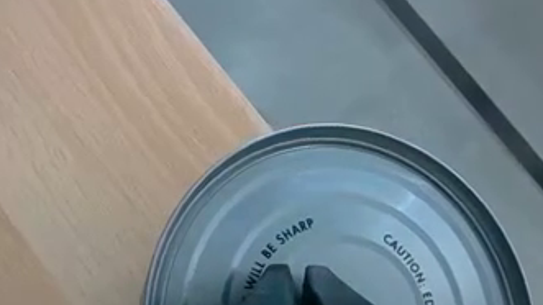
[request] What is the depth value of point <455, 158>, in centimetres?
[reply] About 146.4 centimetres.
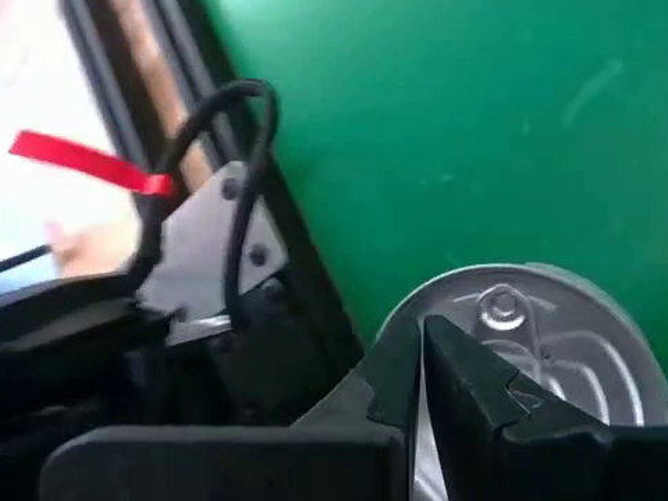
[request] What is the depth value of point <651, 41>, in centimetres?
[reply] About 12.7 centimetres.
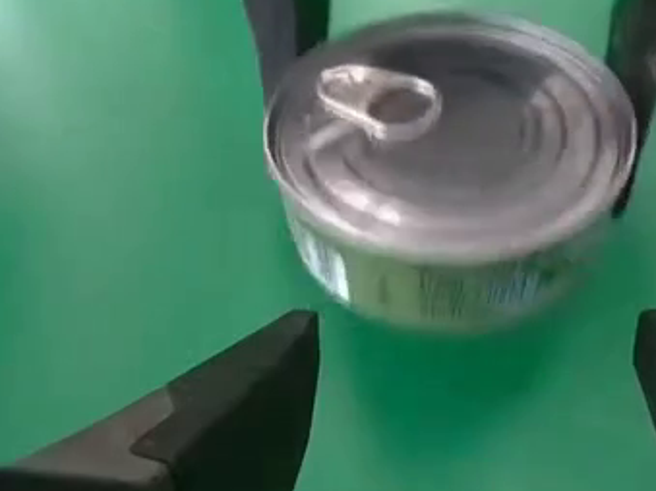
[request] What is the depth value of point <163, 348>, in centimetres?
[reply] About 21.4 centimetres.
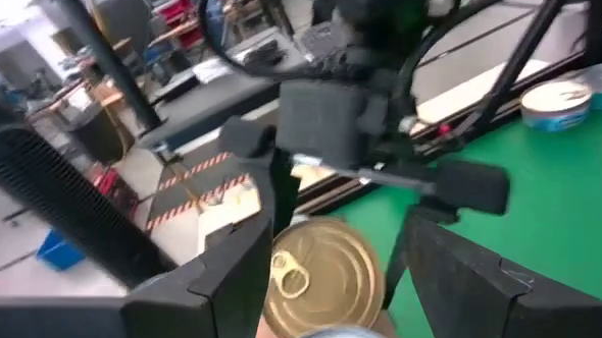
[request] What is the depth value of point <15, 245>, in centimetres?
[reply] About 302.2 centimetres.
